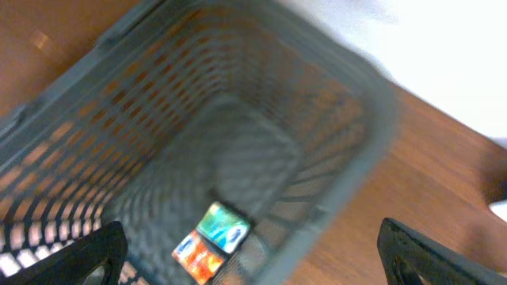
How far ahead of the fingertips, along the approach axis, is the small orange packet, in centimeters? Just the number. 22.6
For a straight-on approach to the small orange packet, what lateral and vertical repositioning does the gripper need first, in centimeters? Just the number. Count right and down as positive. -8.8, 29.7
